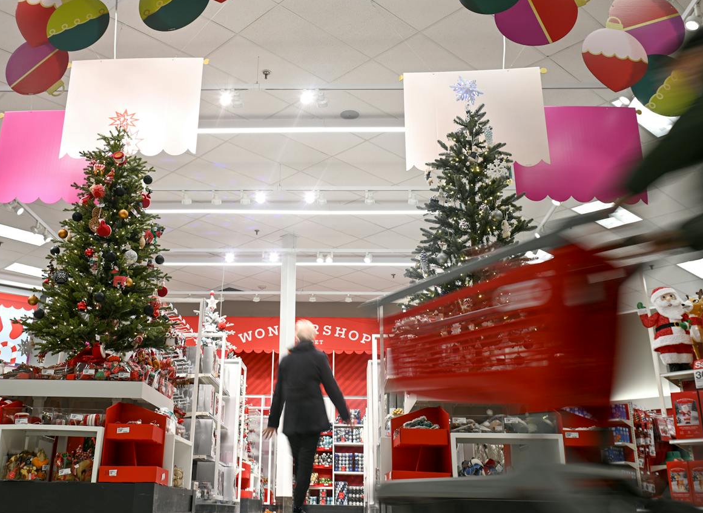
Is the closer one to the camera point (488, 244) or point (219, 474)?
point (488, 244)

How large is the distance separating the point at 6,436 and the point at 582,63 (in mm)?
6693

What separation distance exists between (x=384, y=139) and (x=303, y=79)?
1.68 meters

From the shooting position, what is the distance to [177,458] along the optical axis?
655cm

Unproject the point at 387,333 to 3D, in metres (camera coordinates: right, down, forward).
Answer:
(0.18, 0.38, 3.22)

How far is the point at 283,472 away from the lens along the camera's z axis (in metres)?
11.2

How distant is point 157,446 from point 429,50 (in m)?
4.92

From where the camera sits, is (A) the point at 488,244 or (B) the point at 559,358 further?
(A) the point at 488,244

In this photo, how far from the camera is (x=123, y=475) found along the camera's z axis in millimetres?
4555

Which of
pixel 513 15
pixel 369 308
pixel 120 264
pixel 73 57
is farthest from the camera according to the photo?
pixel 73 57

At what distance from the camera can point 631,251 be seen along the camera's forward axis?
190 cm

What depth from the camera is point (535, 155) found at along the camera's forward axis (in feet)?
19.7

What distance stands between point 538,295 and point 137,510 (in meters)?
3.51

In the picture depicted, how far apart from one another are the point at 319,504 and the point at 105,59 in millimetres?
9604

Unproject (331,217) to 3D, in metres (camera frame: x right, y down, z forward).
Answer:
(-0.36, -0.71, 11.69)

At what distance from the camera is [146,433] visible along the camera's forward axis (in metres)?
4.86

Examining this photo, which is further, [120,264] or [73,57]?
[73,57]

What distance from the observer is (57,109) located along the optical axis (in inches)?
342

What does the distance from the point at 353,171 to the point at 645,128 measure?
4.22 m

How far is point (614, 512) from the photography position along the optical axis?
7.70ft

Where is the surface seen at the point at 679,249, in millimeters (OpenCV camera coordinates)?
(934, -21, 1812)

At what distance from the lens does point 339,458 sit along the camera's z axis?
13013 millimetres

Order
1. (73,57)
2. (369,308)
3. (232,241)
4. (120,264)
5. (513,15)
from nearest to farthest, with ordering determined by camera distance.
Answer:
1. (369,308)
2. (513,15)
3. (120,264)
4. (73,57)
5. (232,241)
